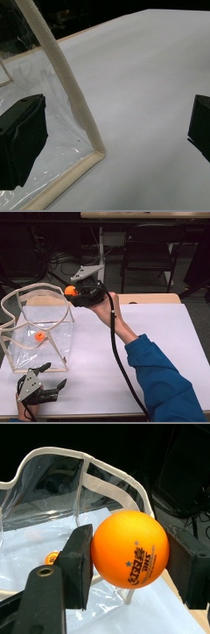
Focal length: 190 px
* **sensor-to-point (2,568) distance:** 15 inches
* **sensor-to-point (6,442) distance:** 41 inches
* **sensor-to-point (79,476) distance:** 13 inches
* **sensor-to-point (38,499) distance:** 15 inches
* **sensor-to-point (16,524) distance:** 17 inches
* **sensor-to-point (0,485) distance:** 10 inches
